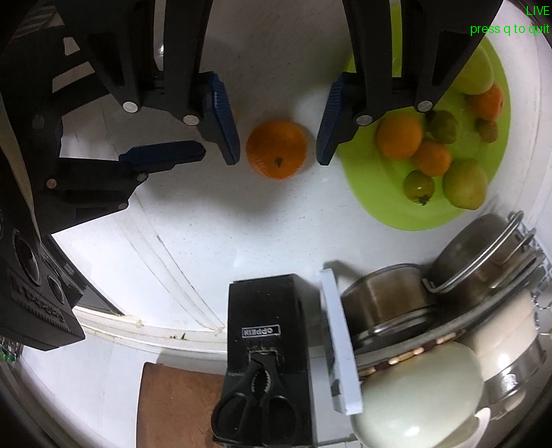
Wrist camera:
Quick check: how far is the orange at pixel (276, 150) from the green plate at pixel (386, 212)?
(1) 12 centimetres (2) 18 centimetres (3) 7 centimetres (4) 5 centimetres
(1) 12 centimetres
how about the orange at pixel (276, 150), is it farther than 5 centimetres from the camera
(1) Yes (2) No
(1) Yes
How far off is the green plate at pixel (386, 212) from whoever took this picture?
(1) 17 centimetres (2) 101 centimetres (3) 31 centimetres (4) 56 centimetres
(1) 17 centimetres
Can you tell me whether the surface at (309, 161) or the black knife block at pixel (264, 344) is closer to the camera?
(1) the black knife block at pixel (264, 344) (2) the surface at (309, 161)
(2) the surface at (309, 161)
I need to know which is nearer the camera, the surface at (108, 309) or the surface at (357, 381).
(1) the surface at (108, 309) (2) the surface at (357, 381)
(2) the surface at (357, 381)
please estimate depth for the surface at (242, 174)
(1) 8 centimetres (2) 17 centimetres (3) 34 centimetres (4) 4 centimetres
(2) 17 centimetres
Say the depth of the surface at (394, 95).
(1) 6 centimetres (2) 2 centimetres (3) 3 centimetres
(1) 6 centimetres
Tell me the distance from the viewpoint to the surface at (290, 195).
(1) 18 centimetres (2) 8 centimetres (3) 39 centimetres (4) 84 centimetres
(1) 18 centimetres
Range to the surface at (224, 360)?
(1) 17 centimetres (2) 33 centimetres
(2) 33 centimetres
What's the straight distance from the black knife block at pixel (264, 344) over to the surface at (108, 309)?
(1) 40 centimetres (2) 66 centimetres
(1) 40 centimetres
